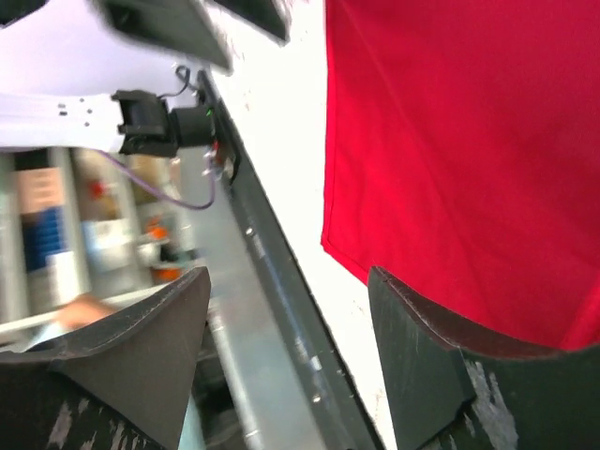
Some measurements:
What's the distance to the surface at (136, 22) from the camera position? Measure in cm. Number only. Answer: 20.7
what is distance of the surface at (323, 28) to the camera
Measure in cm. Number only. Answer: 28.9
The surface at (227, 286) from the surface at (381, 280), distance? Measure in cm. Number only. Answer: 64.2
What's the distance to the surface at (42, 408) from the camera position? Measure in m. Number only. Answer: 0.056
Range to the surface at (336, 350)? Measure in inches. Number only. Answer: 15.1
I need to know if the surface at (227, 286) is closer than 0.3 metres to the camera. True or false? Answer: false
